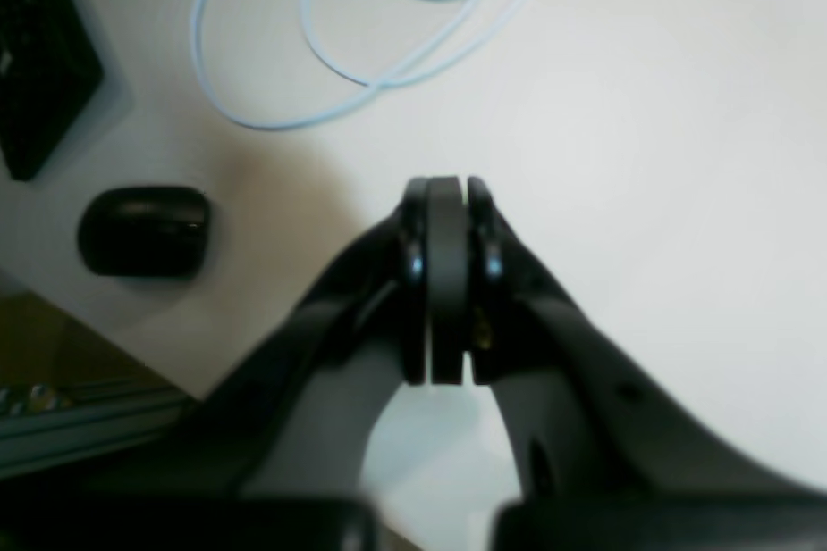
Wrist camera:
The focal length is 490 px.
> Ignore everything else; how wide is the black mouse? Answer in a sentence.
My estimate is 2.4in.
